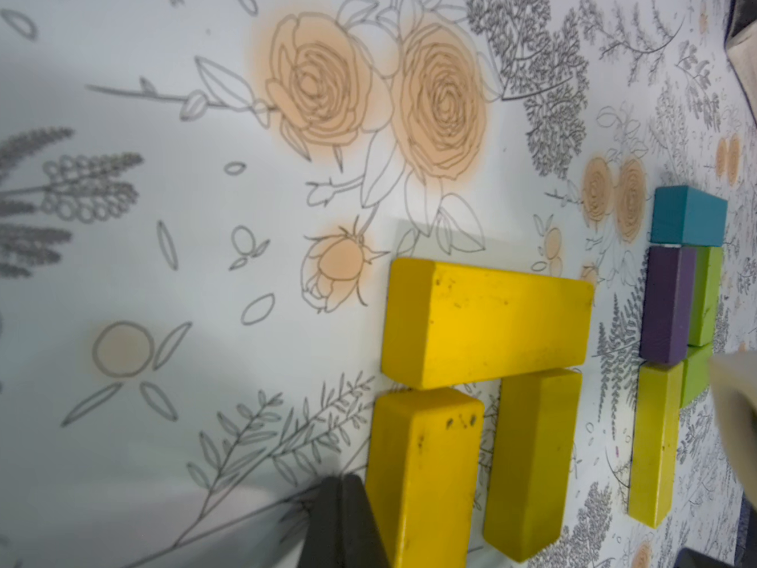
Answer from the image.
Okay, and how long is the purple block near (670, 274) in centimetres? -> 6.0 cm
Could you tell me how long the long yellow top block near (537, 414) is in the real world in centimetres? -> 6.1 cm
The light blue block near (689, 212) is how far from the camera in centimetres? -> 20.7 cm
